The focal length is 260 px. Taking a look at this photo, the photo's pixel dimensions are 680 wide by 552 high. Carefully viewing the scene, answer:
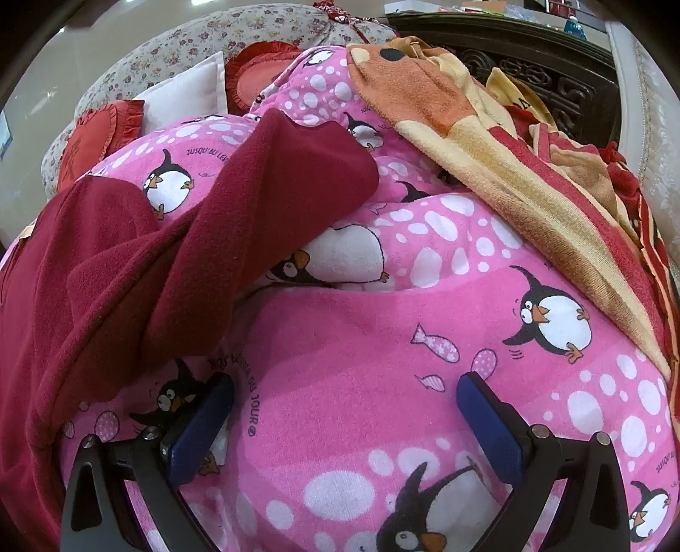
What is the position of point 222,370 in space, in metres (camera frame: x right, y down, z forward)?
(-0.050, 0.028, 0.098)

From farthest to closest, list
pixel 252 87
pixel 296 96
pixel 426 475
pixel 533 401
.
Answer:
1. pixel 252 87
2. pixel 296 96
3. pixel 533 401
4. pixel 426 475

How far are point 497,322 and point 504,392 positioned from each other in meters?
0.034

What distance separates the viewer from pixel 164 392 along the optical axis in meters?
0.090

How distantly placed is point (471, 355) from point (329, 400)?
2.65 inches

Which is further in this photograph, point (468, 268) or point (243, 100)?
point (243, 100)

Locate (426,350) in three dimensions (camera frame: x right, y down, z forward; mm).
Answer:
(36, 21, 107)

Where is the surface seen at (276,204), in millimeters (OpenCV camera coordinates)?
(-23, -34, 85)

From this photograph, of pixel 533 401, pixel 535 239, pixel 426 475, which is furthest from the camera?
pixel 535 239

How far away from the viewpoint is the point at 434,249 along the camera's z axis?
125mm

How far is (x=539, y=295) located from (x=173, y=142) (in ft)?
0.790

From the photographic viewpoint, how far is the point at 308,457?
0.220 ft

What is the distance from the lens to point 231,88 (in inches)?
18.25

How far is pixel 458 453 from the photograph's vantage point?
0.074m

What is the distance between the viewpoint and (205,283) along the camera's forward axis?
0.065m

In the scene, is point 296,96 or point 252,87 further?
point 252,87

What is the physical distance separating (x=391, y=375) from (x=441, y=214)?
94 millimetres

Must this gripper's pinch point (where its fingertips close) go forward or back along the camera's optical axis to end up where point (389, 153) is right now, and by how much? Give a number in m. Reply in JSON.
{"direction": "forward", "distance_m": 0.091}

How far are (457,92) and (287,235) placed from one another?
0.656ft

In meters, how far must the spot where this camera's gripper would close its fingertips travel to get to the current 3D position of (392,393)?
0.045

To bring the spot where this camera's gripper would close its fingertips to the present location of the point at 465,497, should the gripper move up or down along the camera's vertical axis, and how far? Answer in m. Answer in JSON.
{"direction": "down", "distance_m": 0.023}

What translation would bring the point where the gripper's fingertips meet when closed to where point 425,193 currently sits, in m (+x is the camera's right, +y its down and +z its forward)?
(0.063, -0.120, 0.054)

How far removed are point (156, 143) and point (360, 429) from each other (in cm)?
21.3

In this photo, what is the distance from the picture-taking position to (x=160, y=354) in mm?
66

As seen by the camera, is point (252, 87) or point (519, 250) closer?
point (519, 250)

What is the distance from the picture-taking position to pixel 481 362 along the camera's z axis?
10.3cm

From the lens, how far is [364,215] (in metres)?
0.130
